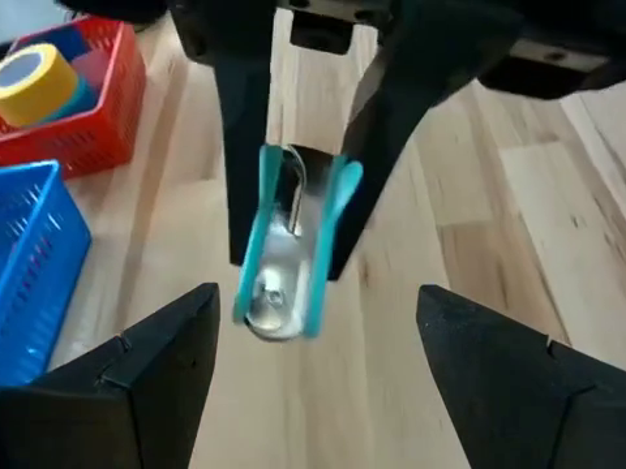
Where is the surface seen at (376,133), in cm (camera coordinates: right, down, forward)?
(1.6, -2.6, 11.2)

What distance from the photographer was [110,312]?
24.3 cm

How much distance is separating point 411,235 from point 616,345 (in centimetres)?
10.1

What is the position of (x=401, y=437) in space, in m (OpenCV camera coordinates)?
(0.037, 0.086, 0.179)

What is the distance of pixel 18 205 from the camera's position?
26.5 centimetres

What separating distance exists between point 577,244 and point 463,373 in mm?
163

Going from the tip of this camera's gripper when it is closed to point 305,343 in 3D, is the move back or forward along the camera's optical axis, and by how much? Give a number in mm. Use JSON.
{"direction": "forward", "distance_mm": 101}

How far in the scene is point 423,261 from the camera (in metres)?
0.23

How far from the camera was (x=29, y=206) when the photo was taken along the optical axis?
26.7 cm

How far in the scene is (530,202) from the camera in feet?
0.77

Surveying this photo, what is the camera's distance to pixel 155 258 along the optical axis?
26.0cm

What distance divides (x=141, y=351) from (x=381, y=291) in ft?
0.54

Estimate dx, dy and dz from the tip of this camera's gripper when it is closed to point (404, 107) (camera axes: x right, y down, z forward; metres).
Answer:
(0.021, -0.053, 0.002)

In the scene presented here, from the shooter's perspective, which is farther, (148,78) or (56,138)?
(148,78)

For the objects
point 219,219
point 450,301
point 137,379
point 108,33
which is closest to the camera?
point 137,379

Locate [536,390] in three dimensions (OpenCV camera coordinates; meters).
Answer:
(0.034, 0.024, 0.067)

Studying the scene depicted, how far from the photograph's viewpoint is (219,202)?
27.7 cm

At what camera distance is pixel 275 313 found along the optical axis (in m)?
0.10

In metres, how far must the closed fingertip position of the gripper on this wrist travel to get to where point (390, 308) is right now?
0.11

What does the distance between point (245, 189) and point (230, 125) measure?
0.02 meters

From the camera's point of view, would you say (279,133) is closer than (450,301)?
No

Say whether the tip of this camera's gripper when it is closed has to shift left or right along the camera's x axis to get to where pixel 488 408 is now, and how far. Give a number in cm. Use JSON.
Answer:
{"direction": "right", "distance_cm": 3.0}

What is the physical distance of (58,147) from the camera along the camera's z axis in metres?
0.29

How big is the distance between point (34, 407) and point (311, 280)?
0.07 metres

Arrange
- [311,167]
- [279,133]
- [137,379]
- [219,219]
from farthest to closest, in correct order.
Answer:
[279,133] > [219,219] > [311,167] > [137,379]

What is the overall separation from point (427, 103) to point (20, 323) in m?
0.22

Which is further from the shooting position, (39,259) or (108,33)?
(108,33)
